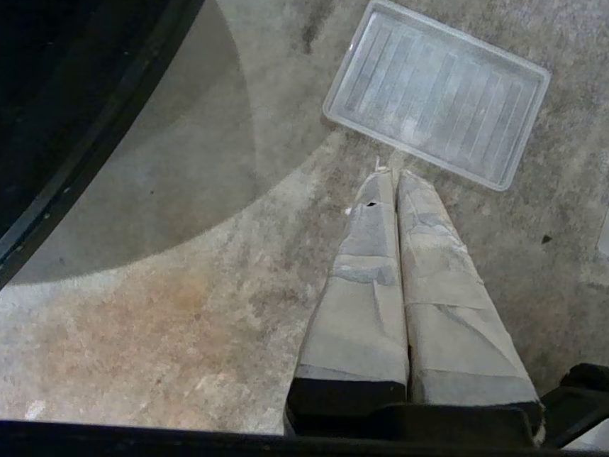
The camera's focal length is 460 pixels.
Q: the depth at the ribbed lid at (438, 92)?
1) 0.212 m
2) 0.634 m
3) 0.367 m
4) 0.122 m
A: 2
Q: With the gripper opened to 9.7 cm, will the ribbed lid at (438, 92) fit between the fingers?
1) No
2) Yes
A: 1
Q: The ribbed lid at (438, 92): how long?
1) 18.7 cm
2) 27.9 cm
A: 2
